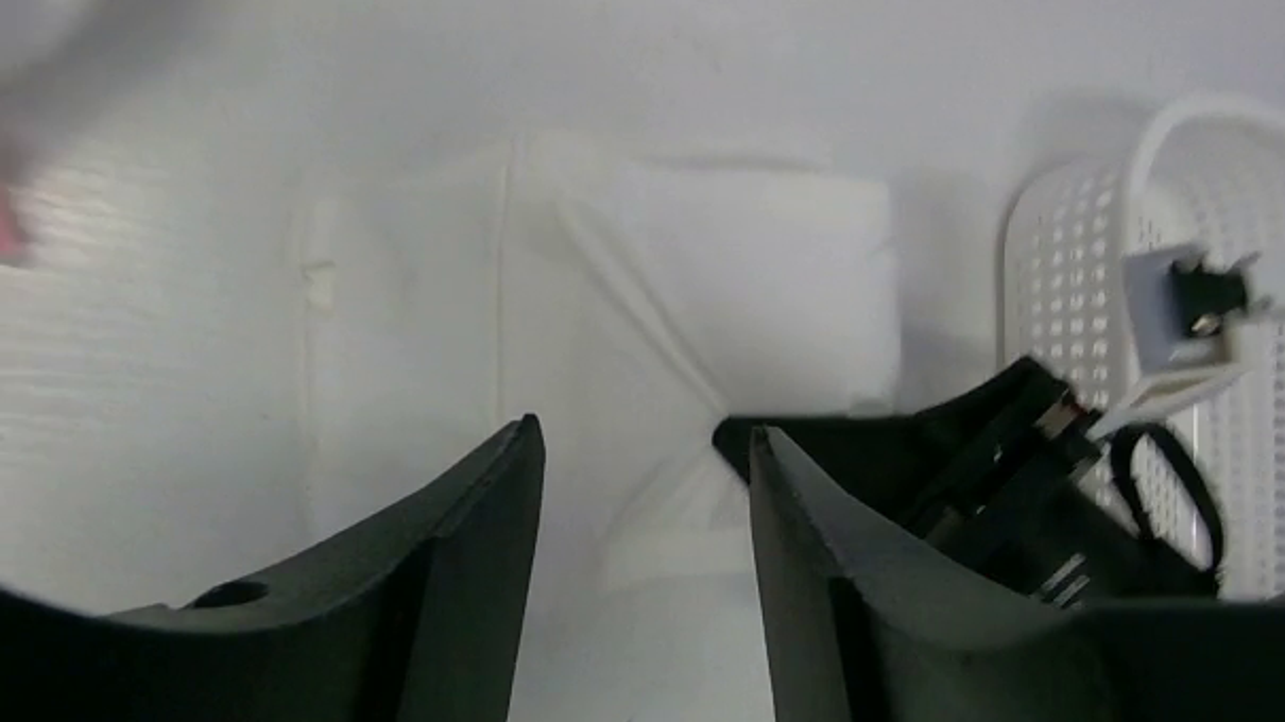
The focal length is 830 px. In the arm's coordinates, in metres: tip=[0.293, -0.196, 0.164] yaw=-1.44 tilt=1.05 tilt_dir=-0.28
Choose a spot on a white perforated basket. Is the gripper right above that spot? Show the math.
White perforated basket: pixel (1224, 175)
Spot straight below the gripper: (397, 406)
Gap right in the picture ≈ 0.422 m
Gap up in the picture ≈ 0.126 m
Picture right, in the arm's axes = (cos(yaw), sin(yaw)) = (cos(-1.44), sin(-1.44)) = (0.130, -0.991)
Picture up, in the arm's axes = (-sin(yaw), cos(yaw)) = (0.991, 0.130)
Move = gap right × picture right + gap up × picture up = 0.422 × (0.130, -0.991) + 0.126 × (0.991, 0.130) = (0.180, -0.402) m
New position = tip + move = (0.293, -0.196) + (0.180, -0.402) = (0.473, -0.598) m
Length of the move = √(0.180² + (-0.402)²) = 0.440 m
Lined up (within 0.02 m)? 0.440 ≥ 0.02, so no
